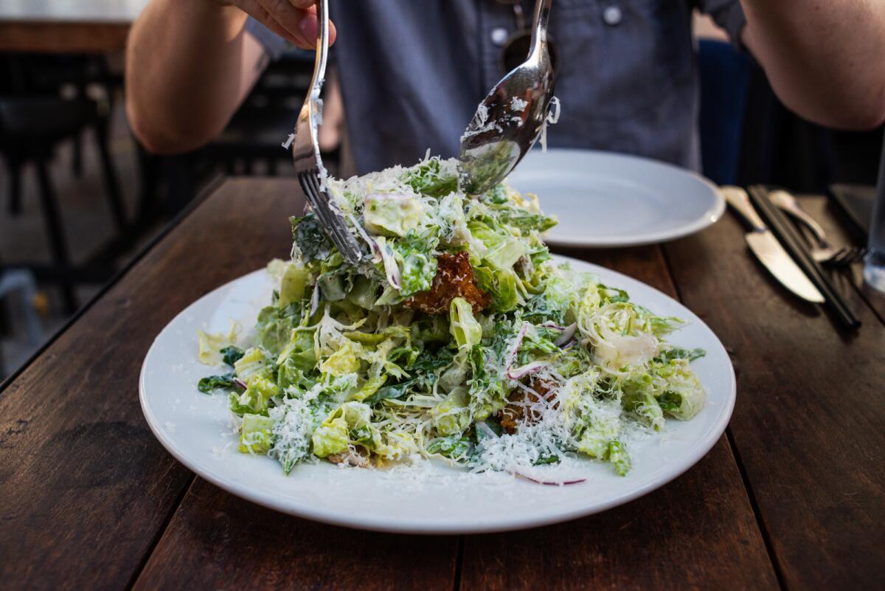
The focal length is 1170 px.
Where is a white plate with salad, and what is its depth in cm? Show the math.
Position in the image: (436, 371)
Opposite edges: (144, 367), (733, 375)
Apparent span = sqrt((733 - 144)**2 + (375 - 367)**2) = 589 px
Actual span ~ 31.6 cm
Distance = focal length * actual span / apparent span = 1170 * 31.6 / 589 = 62.8 cm
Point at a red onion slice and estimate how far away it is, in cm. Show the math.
Position in the image: (547, 481)
Opposite edges: (509, 472), (585, 481)
Apparent span = sqrt((585 - 509)**2 + (481 - 472)**2) = 77 px
Actual span ~ 3.7 cm
Distance = focal length * actual span / apparent span = 1170 * 3.7 / 77 = 56.2 cm
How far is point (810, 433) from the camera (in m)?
0.655
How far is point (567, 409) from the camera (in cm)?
60.6
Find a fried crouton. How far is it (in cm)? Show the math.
Position in the image: (450, 287)
Opposite edges: (408, 307), (473, 274)
Apparent span = sqrt((473 - 408)**2 + (307 - 274)**2) = 73 px
Actual span ~ 3.9 cm
Distance = focal length * actual span / apparent span = 1170 * 3.9 / 73 = 62.5 cm
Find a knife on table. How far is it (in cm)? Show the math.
Position in the image: (771, 248)
Opposite edges: (724, 187), (817, 302)
Apparent span = sqrt((817 - 724)**2 + (302 - 187)**2) = 148 px
Actual span ~ 11.3 cm
Distance = focal length * actual span / apparent span = 1170 * 11.3 / 148 = 89.3 cm
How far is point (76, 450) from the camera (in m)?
0.632
